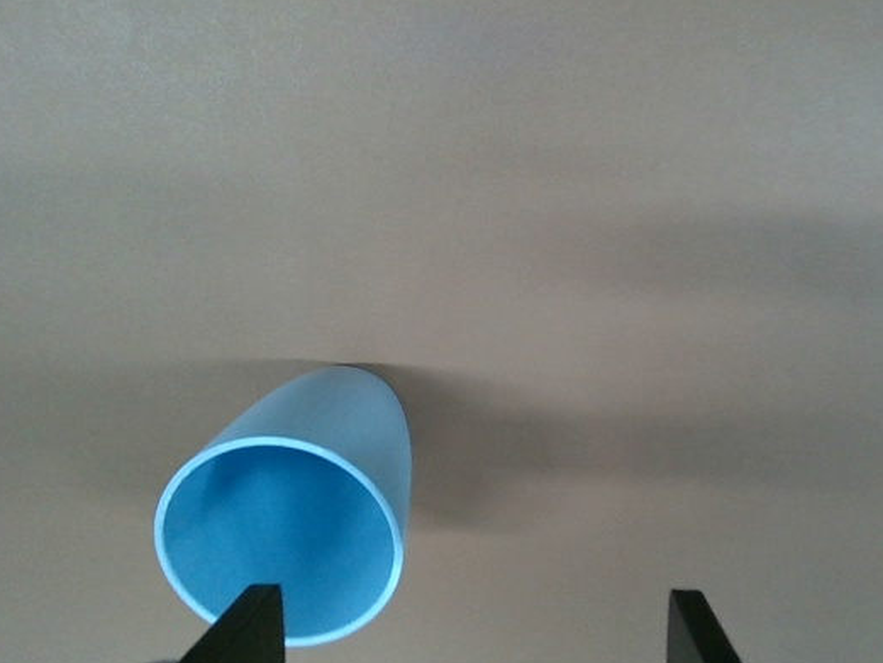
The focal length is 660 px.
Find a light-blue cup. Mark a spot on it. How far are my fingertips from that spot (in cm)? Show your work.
Where the fingertips would meet: pixel (481, 602), depth ≈ 16.4 cm
Light-blue cup: pixel (292, 501), depth ≈ 28.5 cm
Forward = object depth − fingertip depth = 28.5 − 16.4 = 12.1 cm
Right of the fingertips ≈ -9.0 cm
Down from the fingertips ≈ 0.0 cm
Total distance = √(forward² + right² + down²) = √(12.1² + (-9.0)² + 0.0²) = 15.1 cm
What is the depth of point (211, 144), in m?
0.27
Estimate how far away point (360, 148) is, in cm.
26.9
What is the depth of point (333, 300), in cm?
28.9
